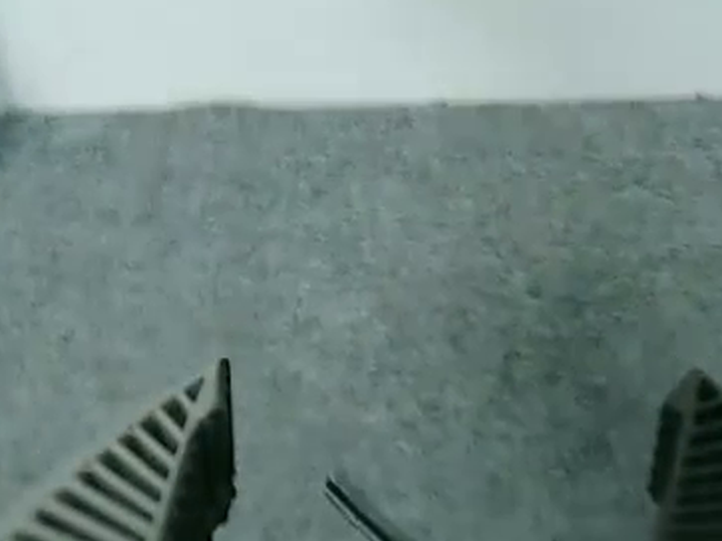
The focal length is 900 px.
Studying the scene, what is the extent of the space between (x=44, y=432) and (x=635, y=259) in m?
0.26

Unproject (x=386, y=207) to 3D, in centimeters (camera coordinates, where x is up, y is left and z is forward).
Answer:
(2.9, -1.2, 41.4)

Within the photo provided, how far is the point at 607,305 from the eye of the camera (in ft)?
1.28

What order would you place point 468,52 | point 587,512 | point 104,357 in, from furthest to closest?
point 468,52 → point 104,357 → point 587,512

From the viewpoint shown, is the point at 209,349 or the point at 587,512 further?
the point at 209,349

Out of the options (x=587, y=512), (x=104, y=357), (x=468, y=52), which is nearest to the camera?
(x=587, y=512)

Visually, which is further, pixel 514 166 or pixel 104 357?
pixel 514 166

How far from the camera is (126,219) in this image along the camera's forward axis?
412 millimetres

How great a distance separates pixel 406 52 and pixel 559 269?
0.12 meters

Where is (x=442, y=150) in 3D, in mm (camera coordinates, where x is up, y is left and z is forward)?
(58, -39, 430)

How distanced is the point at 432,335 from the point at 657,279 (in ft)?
0.33

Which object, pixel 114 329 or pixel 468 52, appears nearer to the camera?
pixel 114 329

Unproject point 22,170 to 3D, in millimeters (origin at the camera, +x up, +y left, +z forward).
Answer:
(49, 164, 427)

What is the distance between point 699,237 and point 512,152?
0.299 ft

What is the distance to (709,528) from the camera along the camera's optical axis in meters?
0.09

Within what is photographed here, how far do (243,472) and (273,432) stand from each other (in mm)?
20

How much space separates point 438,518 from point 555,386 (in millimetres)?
73

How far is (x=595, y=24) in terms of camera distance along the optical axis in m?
0.40

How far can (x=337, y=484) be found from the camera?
353 millimetres

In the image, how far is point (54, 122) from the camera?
440mm

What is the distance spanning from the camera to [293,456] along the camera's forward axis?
0.36 meters

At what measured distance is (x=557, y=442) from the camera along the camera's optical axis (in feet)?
1.18

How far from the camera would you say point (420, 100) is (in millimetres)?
445
